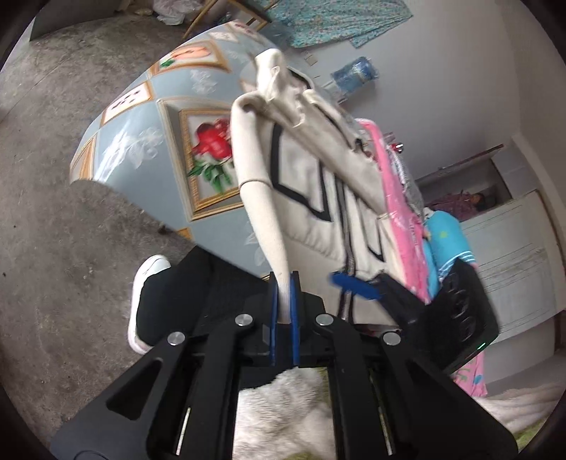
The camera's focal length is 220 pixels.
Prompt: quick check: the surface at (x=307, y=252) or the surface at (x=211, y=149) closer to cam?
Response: The surface at (x=211, y=149).

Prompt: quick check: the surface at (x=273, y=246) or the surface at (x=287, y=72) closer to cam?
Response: The surface at (x=273, y=246).

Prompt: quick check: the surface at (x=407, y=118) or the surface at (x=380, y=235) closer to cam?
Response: The surface at (x=380, y=235).

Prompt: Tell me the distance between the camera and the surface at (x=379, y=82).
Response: 1.696 m.

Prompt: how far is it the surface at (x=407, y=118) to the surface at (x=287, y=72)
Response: 2.282 m.

